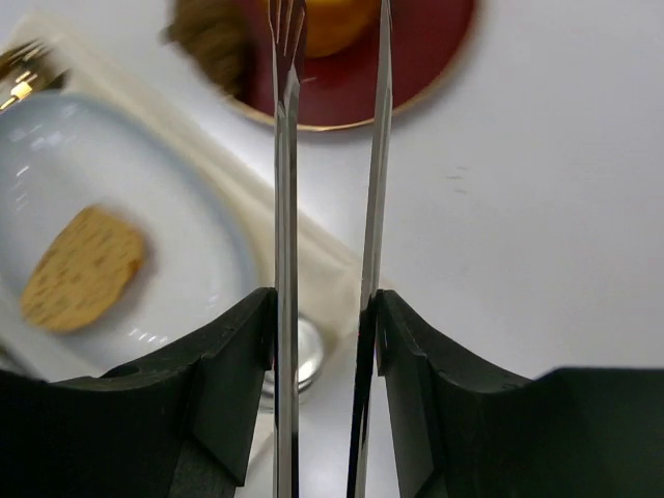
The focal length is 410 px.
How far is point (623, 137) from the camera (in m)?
0.379
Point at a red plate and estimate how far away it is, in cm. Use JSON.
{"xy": [432, 30], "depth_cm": 39.4}
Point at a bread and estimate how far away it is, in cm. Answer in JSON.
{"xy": [81, 275], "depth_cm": 35.0}
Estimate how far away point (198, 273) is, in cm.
37.5
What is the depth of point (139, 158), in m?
0.388
